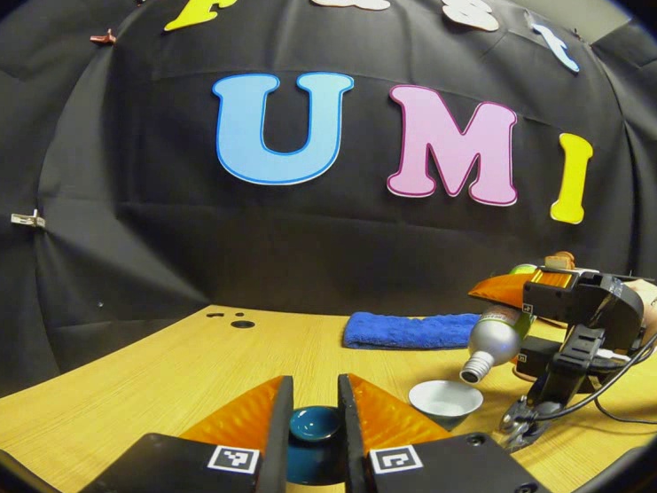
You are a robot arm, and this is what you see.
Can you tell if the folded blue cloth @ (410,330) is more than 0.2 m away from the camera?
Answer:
Yep
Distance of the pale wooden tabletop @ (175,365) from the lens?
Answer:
~0.341 m
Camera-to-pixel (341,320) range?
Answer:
~0.690 m
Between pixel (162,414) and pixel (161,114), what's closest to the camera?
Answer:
Pixel (162,414)
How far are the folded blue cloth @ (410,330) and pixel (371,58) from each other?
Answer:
~0.758 m
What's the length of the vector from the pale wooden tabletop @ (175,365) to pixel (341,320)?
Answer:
~0.435 m
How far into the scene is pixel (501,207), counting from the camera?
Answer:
~0.655 m
